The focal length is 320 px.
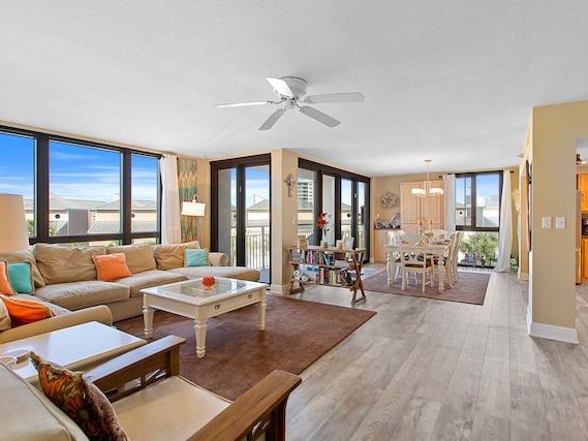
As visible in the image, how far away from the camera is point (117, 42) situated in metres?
2.13

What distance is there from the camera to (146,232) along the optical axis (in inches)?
213

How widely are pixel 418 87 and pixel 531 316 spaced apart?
8.72 feet

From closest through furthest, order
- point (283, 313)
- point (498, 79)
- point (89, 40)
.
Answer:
1. point (89, 40)
2. point (498, 79)
3. point (283, 313)

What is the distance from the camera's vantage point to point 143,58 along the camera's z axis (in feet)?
7.62

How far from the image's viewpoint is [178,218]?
5.62 m

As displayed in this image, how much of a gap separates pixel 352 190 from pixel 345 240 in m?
3.24

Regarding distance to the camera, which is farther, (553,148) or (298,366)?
(553,148)

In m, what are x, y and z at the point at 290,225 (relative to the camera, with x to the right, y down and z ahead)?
(-0.05, 0.09, 5.46)

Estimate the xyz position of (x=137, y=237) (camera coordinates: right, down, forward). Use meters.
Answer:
(-2.58, 0.27, 5.27)

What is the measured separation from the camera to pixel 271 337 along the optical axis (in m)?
3.29

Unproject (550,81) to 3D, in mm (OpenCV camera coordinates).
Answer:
(2143, -1166, 2601)

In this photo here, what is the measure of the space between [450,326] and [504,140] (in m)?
2.95

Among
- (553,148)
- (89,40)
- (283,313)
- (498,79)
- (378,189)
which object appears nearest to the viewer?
(89,40)

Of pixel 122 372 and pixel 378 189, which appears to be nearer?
pixel 122 372

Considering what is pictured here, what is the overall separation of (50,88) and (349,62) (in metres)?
2.66

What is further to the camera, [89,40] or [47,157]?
[47,157]

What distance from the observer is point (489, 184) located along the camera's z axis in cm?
737

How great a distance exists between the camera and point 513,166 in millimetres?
6854

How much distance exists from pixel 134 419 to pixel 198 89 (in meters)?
2.53

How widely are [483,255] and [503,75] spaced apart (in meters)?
6.03

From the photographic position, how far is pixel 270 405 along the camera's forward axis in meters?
1.18

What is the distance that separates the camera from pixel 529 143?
3.80 m
